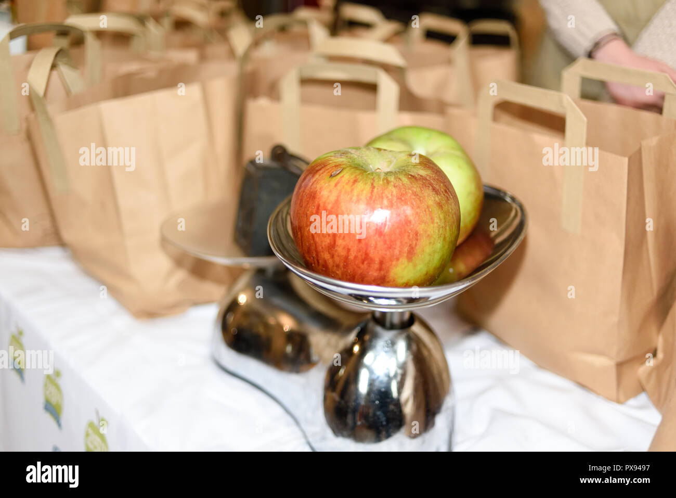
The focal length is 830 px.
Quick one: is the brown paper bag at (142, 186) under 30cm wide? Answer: Yes.
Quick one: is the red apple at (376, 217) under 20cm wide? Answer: Yes.
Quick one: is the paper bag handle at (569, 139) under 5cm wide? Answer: No.
